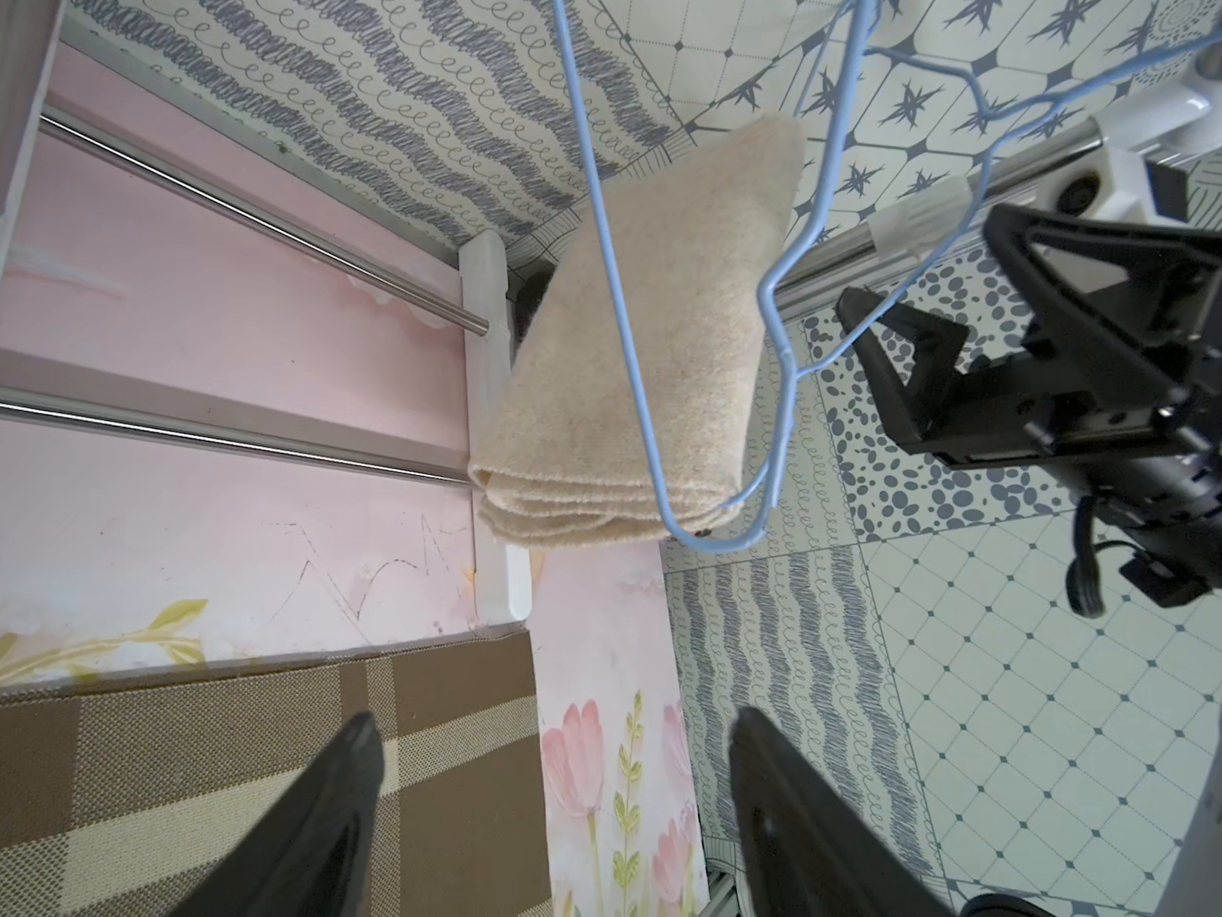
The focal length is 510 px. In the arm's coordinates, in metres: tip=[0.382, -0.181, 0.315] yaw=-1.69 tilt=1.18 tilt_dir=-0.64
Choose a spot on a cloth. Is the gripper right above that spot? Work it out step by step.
Cloth: pixel (558, 463)
Where the gripper would land: (117, 727)
Gap right in the picture: about 0.119 m
Gap up in the picture: about 0.124 m
Picture right, in the arm's axes = (cos(yaw), sin(yaw)) = (cos(-1.69), sin(-1.69)) = (-0.119, -0.993)
Picture up, in the arm's axes = (-sin(yaw), cos(yaw)) = (0.993, -0.119)
Move = gap right * picture right + gap up * picture up = 0.119 * (-0.119, -0.993) + 0.124 * (0.993, -0.119) = (0.109, -0.133) m
Goal = tip + move = (0.382, -0.181) + (0.109, -0.133) = (0.491, -0.314) m
Distance to move = sqrt(0.109^2 + (-0.133)^2) = 0.172 m
Lined up (within 0.02 m)? 0.172 >= 0.02, so no
